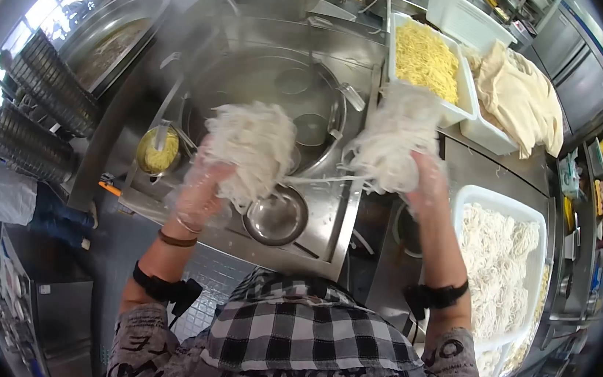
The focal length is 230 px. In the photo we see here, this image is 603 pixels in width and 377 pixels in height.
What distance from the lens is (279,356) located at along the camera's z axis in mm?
175

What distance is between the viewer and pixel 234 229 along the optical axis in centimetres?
52.8

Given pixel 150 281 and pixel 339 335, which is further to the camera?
pixel 150 281

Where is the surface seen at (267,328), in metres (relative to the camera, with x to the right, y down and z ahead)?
(-0.035, 0.148, 0.203)

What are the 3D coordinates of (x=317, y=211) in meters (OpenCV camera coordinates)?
(0.043, 0.061, 0.597)

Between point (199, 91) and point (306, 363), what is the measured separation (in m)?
0.759

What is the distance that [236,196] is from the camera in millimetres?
288

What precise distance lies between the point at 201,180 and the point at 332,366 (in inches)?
10.07

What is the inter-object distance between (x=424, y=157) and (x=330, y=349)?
0.244m

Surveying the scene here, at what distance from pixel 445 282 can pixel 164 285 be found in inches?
16.48

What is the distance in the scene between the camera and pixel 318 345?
7.80 inches

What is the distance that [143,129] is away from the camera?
0.887 m

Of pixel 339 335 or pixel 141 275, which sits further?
pixel 141 275

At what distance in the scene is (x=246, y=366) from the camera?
0.155 metres

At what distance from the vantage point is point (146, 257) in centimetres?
26.4

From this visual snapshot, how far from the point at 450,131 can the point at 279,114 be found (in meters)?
0.733

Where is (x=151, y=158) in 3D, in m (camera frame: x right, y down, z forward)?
(-0.443, -0.085, 0.559)

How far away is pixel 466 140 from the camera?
0.691 metres

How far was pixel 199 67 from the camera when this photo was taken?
2.143 ft

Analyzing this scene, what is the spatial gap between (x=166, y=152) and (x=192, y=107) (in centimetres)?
17.1
